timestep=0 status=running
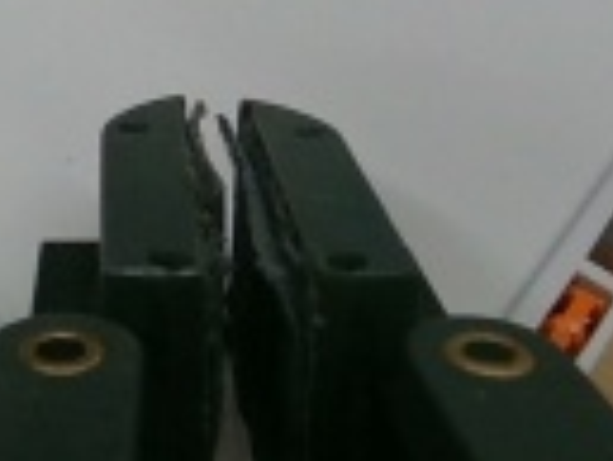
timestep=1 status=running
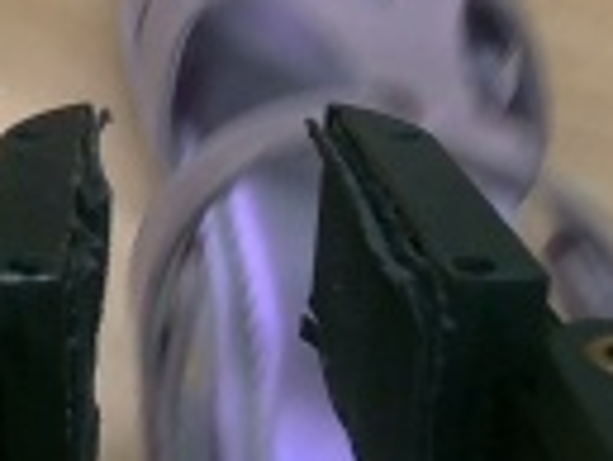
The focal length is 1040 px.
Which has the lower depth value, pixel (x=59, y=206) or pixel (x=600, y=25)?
pixel (x=59, y=206)
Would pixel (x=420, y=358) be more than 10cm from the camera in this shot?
no
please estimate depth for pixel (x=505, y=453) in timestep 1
8cm
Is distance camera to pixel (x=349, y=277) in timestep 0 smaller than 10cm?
yes
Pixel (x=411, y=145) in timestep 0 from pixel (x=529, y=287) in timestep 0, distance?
2cm
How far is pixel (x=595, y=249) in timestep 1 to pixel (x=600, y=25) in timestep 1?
6cm
